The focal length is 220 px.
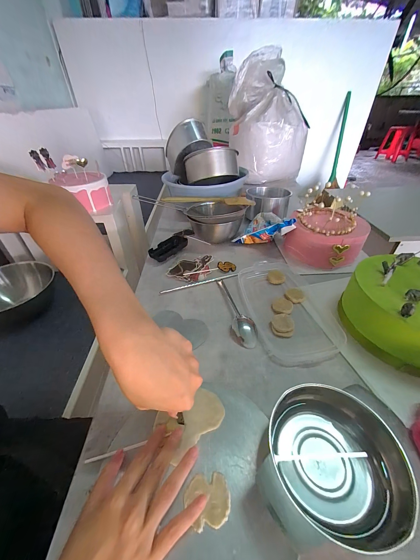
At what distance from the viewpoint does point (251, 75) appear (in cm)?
95.4

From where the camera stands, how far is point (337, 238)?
0.48m

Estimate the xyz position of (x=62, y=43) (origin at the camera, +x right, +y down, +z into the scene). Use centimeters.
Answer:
(-124.3, -199.5, 185.0)

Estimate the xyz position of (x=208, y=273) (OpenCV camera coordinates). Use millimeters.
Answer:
(-5, -14, 511)

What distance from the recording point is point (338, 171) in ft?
7.50

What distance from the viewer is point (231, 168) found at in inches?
27.79

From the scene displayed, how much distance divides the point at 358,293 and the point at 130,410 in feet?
1.25

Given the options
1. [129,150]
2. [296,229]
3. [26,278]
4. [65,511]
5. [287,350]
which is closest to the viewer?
[65,511]

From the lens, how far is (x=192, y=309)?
419mm

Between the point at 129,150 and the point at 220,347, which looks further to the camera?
the point at 129,150

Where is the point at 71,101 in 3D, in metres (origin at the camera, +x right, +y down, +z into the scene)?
(-1.202, -1.555, 1.908)

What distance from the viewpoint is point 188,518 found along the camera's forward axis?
0.648 feet

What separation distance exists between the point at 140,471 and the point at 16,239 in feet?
3.03

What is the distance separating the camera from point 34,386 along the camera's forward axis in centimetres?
54.0

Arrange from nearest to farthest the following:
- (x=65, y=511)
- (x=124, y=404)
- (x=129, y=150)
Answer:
(x=65, y=511), (x=124, y=404), (x=129, y=150)

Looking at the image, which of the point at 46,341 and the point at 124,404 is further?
the point at 46,341

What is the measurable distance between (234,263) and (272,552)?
0.46 metres

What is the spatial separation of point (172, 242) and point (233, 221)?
0.571 ft

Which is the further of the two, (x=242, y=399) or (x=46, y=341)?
(x=46, y=341)

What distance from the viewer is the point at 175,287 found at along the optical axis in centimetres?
47.1

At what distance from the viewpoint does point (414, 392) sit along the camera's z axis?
0.971ft

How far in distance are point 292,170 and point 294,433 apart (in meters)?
1.10

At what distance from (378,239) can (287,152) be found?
0.54 m
